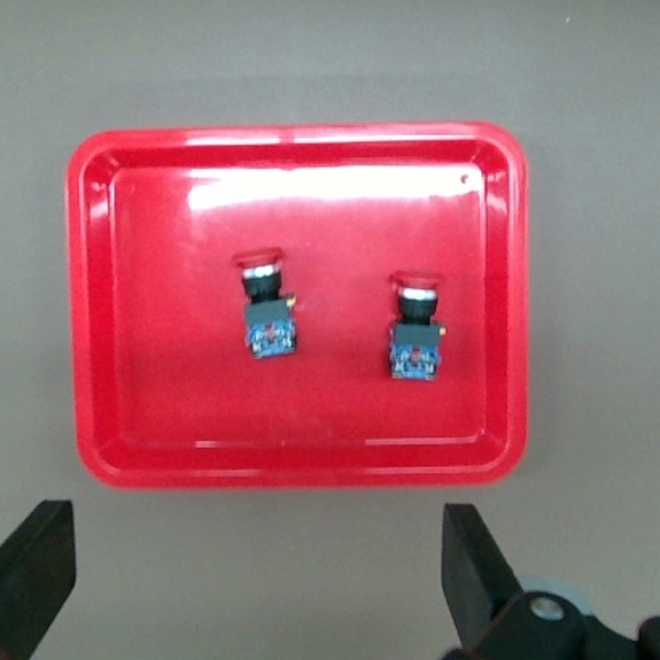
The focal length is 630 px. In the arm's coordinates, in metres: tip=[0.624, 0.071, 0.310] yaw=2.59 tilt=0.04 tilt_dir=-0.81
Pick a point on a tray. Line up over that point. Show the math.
Tray: at (94, 305)
Where the gripper would land: (301, 329)
Gap right in the picture ≈ -0.153 m
Gap up in the picture ≈ 0.023 m
Picture right, in the arm's axes = (cos(yaw), sin(yaw)) = (cos(2.59), sin(2.59)) = (-0.852, 0.524)
Picture up, in the arm's axes = (-sin(yaw), cos(yaw)) = (-0.524, -0.852)
Move = gap right × picture right + gap up × picture up = -0.153 × (-0.852, 0.524) + 0.023 × (-0.524, -0.852) = (0.118, -0.100) m
New position = tip + move = (0.624, 0.071) + (0.118, -0.100) = (0.742, -0.029) m
Distance to move = √(0.118² + (-0.100)²) = 0.155 m
Already lined up (within 0.02 m)? 0.155 ≥ 0.02, so no
